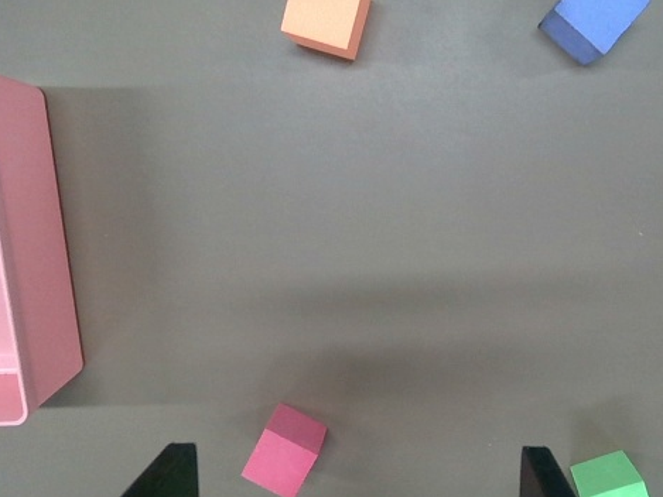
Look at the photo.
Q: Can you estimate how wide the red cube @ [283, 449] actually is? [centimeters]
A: 6.0 centimeters
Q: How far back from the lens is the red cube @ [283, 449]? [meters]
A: 0.543 meters
